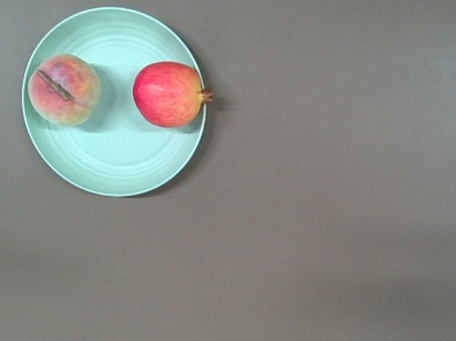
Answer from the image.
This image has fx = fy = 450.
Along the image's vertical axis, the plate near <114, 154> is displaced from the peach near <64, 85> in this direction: down.
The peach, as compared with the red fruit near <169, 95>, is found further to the left in the image.
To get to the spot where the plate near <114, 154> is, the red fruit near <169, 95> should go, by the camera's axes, 8.4 cm left, 5.7 cm down and 8.4 cm forward.
